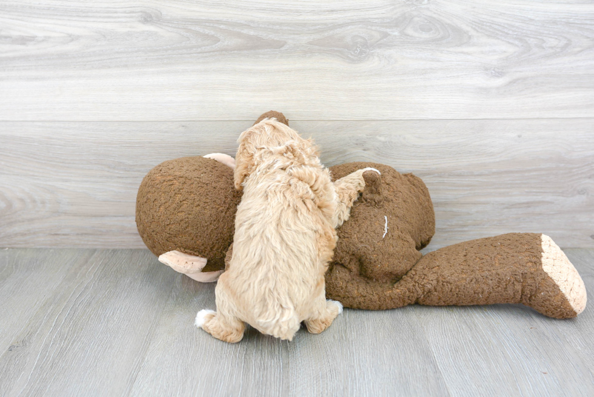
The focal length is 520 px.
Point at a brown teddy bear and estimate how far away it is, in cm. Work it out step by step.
Position in the image: (360, 245)
Endpoints: (139, 200), (585, 288)
Size in the image = sqrt((585 - 139)**2 + (288 - 200)**2) = 455 px
True size ~ 58.0 cm
Depth = focal length * true size / size in the image = 520 * 58.0 / 455 = 66.3 cm
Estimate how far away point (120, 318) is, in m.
0.675
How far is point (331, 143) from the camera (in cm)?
75.2
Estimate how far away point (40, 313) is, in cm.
68.8
